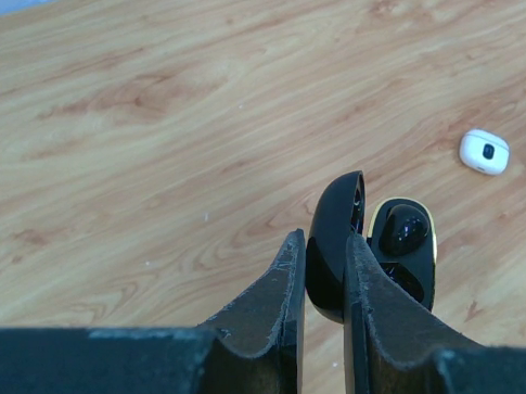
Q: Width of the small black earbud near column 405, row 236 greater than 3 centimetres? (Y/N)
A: N.
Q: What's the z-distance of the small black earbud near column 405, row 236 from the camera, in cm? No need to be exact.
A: ~16 centimetres.
